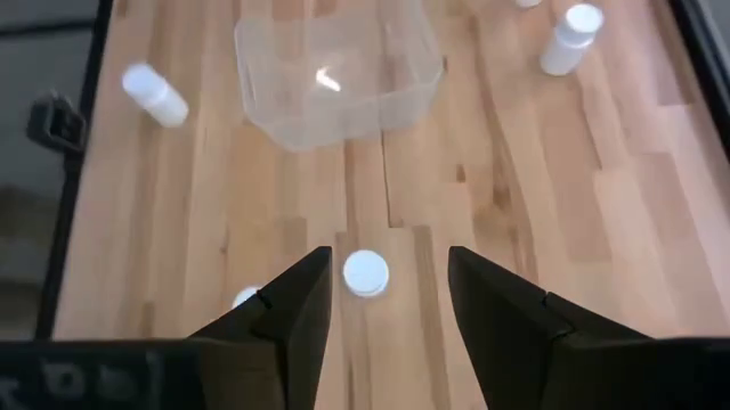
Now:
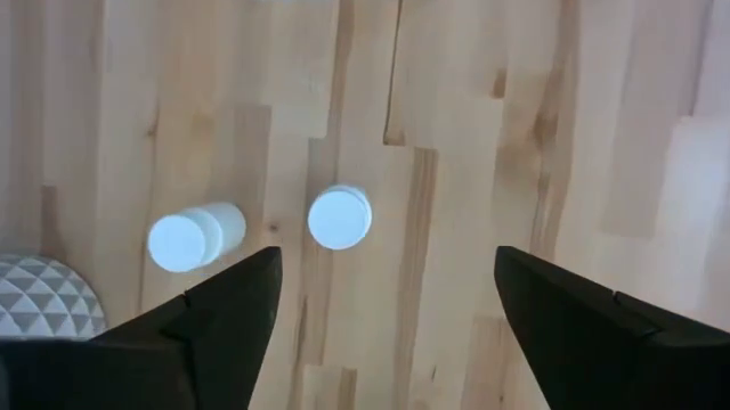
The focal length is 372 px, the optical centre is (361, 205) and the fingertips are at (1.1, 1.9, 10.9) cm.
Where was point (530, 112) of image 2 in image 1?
[488, 188]
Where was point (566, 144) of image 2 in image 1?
[520, 202]
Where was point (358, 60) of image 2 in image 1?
[361, 178]
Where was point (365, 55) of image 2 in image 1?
[365, 173]
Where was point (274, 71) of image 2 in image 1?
[305, 194]
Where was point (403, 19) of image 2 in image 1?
[386, 148]
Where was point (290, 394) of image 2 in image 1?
out of view
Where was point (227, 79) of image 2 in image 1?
[274, 205]
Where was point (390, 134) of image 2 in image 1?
[393, 220]
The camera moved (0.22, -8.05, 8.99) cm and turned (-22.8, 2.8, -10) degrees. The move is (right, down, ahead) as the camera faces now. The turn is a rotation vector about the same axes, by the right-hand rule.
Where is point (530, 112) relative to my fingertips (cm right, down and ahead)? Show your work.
In image 1: (488, 188)
Lens distortion: small
With the camera's turn undone = (488, 188) rotated by (22.8, -2.8, 10) degrees = (493, 55)
Shift in y = 55 - 112 = -57 px
Pixels from centre = 55 - 205 = -150 px
Depth = (focal length · move down - pixels from centre · move ahead) / shift = (372 · (-8.05) - (-150) · 8.99) / (-57) = (-2994.6 - (-1348.5)) / (-57) = -1646.1 / (-57) = 28.9 cm
Right of the camera ≈ 13.2 cm
Down from the camera ≈ -7.3 cm
From the fingertips = (right, down, depth) - fingertips = (13.2, -7.3, 28.9) - (1.1, 1.9, 10.9) = (12.1, -9.2, 18.0) cm
Between the fingers? no
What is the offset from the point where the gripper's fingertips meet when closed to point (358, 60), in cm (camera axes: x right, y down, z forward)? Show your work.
In image 1: (361, 178)
Lens distortion: small
With the camera's turn undone = (361, 178) rotated by (22.8, -2.8, 10) degrees = (361, 15)
Shift in y = 15 - 60 = -45 px
Pixels from centre = 15 - 205 = -190 px
Depth = (focal length · move down - pixels from centre · move ahead) / shift = (372 · (-8.05) - (-190) · 8.99) / (-45) = (-2994.6 - (-1708.1)) / (-45) = -1286.5 / (-45) = 28.6 cm
Right of the camera = (x - centre x) · depth / focal length = (358 - 361) · 28.6 / 372 = -0.2 cm
Down from the camera = (y - centre y) · depth / focal length = (60 - 205) · 28.6 / 372 = -11.1 cm
From the fingertips = (right, down, depth) - fingertips = (-0.2, -11.1, 28.6) - (1.1, 1.9, 10.9) = (-1.3, -13.0, 17.7) cm
Between the fingers? no
